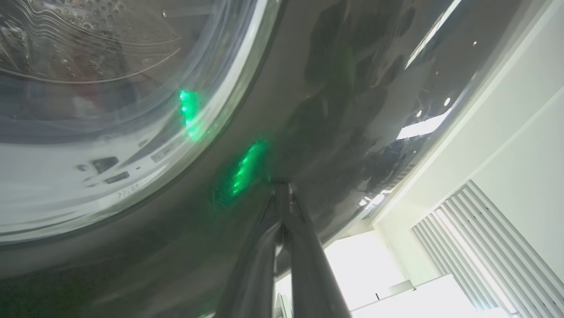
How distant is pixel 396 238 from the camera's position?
2752mm

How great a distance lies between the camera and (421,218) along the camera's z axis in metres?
2.41

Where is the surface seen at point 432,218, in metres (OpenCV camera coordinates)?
(1.627, 0.514, 2.306)

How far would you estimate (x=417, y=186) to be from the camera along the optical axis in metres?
2.44

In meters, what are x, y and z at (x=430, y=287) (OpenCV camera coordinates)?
(0.980, 0.775, 1.395)

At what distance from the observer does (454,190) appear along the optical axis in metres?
2.08

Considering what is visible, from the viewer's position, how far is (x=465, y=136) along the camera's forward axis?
6.396 feet

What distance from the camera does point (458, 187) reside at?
2.03 m

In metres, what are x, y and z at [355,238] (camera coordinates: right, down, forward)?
(1.025, 0.957, 3.033)

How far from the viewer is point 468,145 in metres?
1.93

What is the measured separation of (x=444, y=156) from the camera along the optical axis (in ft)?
6.99

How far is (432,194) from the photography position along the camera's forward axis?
2.28 meters
